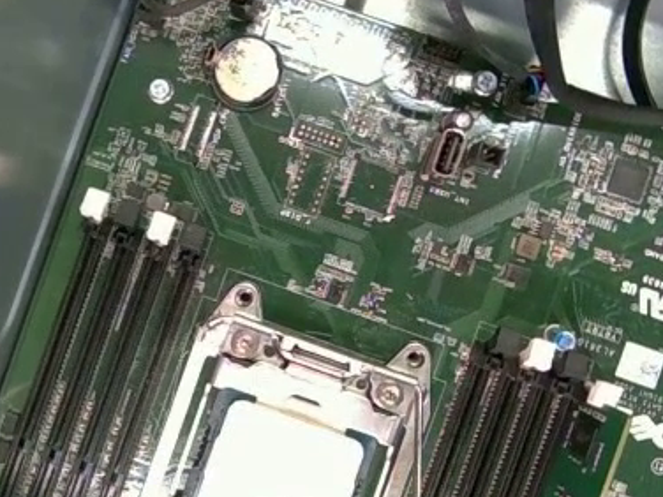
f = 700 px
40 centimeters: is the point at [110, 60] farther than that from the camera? no
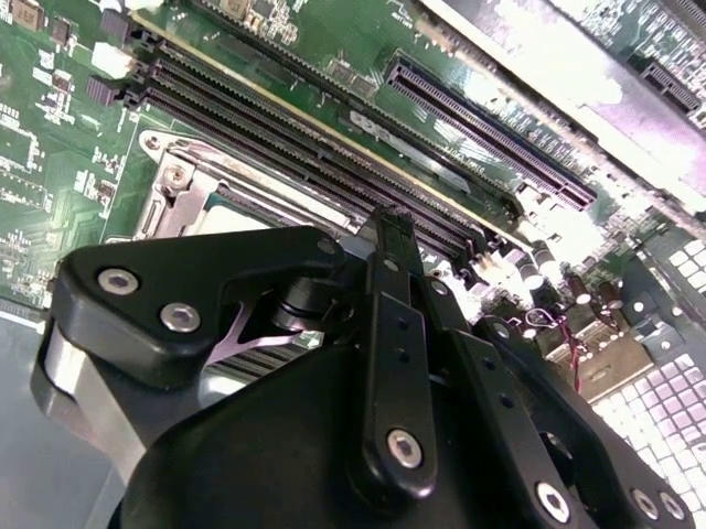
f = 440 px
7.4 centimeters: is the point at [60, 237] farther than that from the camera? yes
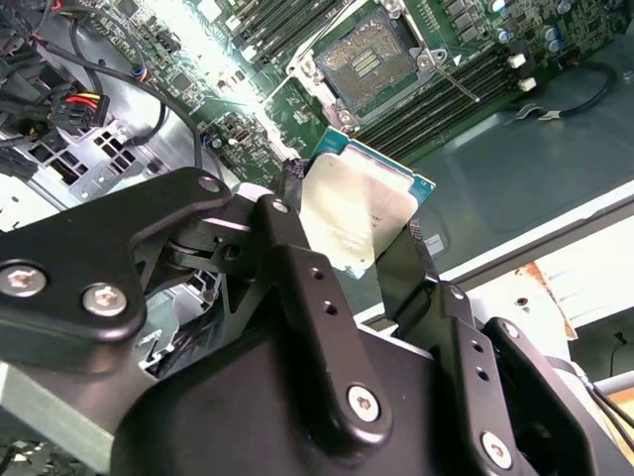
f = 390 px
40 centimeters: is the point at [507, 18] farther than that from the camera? no
